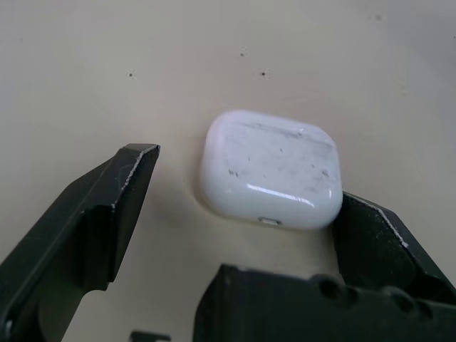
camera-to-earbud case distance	9 centimeters
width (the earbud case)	5 centimeters
